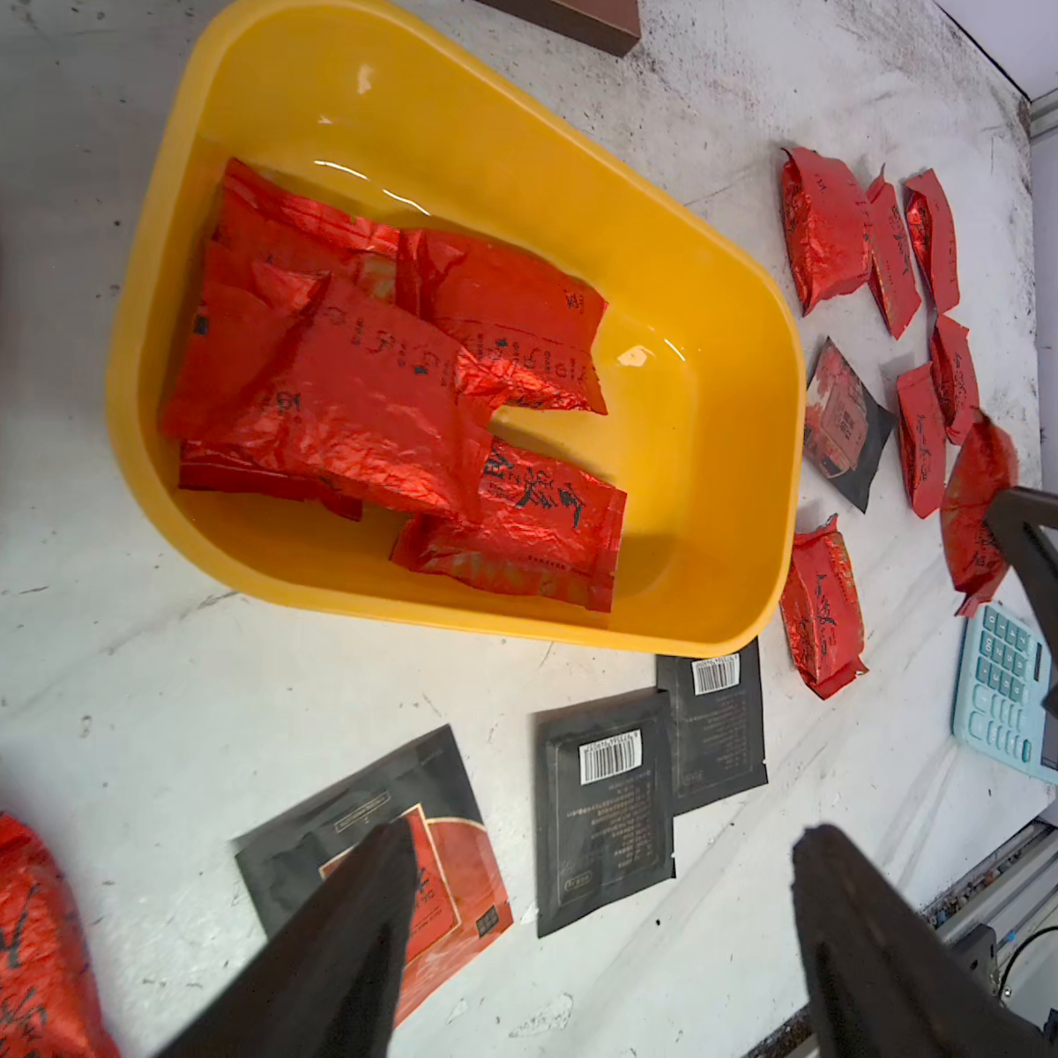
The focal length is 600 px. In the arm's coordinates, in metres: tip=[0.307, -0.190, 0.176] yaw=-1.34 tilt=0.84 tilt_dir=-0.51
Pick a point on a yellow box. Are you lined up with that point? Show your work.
Yellow box: at (324, 90)
Where the gripper would land if lowered straight down: (357, 707)
Error right in the picture ≈ -0.029 m
Error up in the picture ≈ 0.186 m
Picture right, in the arm's axes = (cos(yaw), sin(yaw)) = (cos(-1.34), sin(-1.34)) = (0.229, -0.973)
Picture up, in the arm's axes = (-sin(yaw), cos(yaw)) = (0.973, 0.229)
Move = error right × picture right + error up × picture up = -0.029 × (0.229, -0.973) + 0.186 × (0.973, 0.229) = (0.174, 0.071) m
New position = tip + move = (0.307, -0.190) + (0.174, 0.071) = (0.481, -0.119) m
Length of the move = √(0.174² + 0.071²) = 0.188 m
Lined up (within 0.02 m)? 0.188 ≥ 0.02, so no
